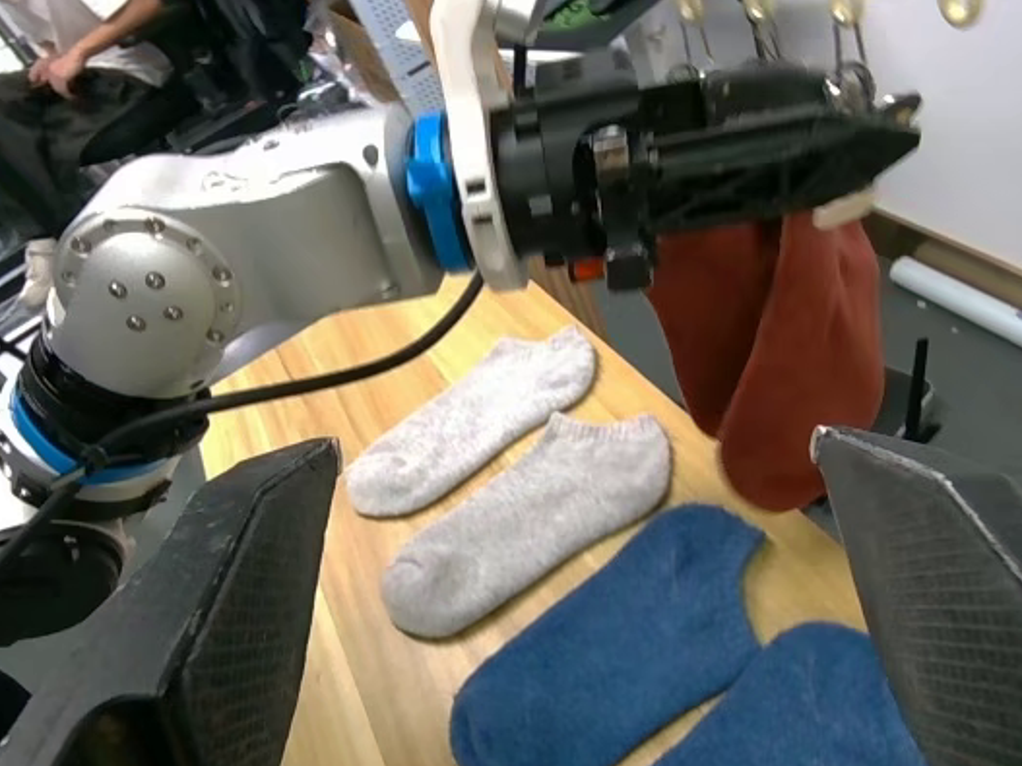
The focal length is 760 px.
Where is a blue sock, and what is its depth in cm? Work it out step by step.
Pixel: (650, 640)
Edges: (565, 597), (669, 720)
Size in the image = √((669 − 565)² + (720 − 597)²) = 161 px
Actual size ≈ 7.7 cm
Depth = focal length × actual size ÷ size in the image = 760 × 7.7 ÷ 161 = 36.3 cm
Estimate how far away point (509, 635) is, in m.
0.39
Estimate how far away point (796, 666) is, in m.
0.32
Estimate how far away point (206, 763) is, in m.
0.06
